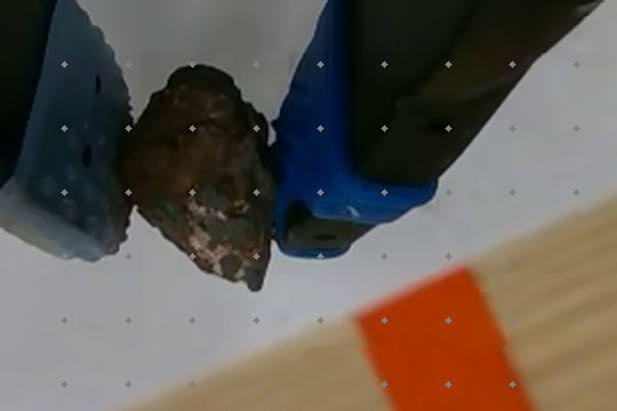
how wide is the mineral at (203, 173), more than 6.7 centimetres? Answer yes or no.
No

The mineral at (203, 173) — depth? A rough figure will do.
Depth: 14 centimetres.

